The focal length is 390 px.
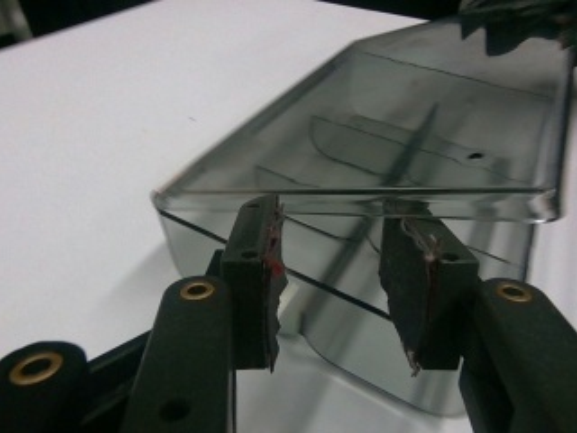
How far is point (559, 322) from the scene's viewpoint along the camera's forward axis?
62 mm

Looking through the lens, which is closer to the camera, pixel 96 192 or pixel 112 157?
pixel 96 192

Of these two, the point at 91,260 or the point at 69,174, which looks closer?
the point at 91,260

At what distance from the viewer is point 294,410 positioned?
0.134m

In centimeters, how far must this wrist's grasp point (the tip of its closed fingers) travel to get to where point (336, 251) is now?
7.2

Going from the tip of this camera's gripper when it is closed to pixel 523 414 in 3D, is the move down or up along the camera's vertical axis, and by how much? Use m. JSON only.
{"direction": "down", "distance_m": 0.019}

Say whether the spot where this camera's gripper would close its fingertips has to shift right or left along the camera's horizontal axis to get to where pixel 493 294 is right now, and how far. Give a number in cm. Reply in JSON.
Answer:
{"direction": "right", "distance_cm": 2.5}

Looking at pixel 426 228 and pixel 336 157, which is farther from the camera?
pixel 336 157

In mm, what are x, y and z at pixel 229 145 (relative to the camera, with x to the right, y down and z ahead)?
(-25, -31, 171)

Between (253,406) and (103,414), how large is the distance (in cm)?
8.6

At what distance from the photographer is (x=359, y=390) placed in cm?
13.9

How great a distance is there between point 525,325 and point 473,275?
0.51 inches

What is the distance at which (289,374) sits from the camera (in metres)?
0.144

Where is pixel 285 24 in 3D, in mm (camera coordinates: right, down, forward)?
(-3, -207, 421)

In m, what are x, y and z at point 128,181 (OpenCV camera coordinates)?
(-0.091, -0.020, 0.225)

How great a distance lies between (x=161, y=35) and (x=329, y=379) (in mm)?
381

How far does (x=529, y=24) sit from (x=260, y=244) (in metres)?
0.221

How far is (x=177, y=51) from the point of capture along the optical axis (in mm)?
366

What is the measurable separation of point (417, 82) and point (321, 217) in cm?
11.3

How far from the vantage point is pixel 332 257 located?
0.594 feet

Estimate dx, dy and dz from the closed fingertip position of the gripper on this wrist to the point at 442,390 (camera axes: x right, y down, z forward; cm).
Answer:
(4.0, 5.1, 1.7)

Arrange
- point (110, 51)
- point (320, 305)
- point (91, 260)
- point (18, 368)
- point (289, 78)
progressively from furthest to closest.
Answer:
point (110, 51), point (289, 78), point (91, 260), point (320, 305), point (18, 368)

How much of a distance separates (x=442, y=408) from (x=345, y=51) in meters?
0.207

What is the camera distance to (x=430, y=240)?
0.266ft

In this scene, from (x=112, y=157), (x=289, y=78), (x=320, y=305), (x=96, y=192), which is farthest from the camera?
(x=289, y=78)

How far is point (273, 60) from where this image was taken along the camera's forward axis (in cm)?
35.1

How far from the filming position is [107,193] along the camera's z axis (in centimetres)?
21.6
